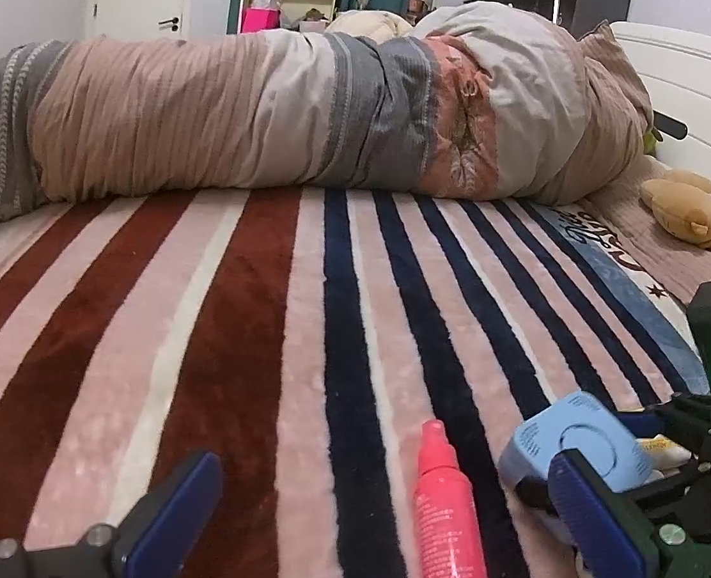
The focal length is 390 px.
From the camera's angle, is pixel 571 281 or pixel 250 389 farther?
pixel 571 281

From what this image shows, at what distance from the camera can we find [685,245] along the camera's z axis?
0.462m

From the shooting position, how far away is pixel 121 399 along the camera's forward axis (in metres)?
0.223

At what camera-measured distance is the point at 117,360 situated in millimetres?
251

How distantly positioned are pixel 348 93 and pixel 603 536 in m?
0.525

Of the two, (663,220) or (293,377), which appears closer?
(293,377)

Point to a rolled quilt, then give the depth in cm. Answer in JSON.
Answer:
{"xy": [258, 116], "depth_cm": 45.8}

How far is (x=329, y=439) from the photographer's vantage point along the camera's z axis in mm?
224

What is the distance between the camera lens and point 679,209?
443 millimetres

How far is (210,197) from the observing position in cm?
51.0

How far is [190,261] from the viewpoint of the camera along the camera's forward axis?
14.66 inches

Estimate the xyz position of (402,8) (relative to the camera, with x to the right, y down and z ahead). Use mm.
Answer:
(276, -1990, 2227)

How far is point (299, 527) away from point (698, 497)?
0.626 feet

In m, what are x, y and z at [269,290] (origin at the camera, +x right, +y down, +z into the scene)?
(-0.077, 0.001, 0.348)

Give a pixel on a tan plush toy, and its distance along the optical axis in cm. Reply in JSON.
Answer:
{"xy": [700, 211], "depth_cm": 42.3}

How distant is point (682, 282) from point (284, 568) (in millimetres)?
597

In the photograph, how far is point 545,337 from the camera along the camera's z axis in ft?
1.099

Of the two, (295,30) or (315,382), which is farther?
(295,30)

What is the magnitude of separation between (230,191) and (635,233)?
2.172 ft

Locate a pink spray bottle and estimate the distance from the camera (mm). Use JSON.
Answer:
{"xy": [447, 525], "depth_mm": 158}
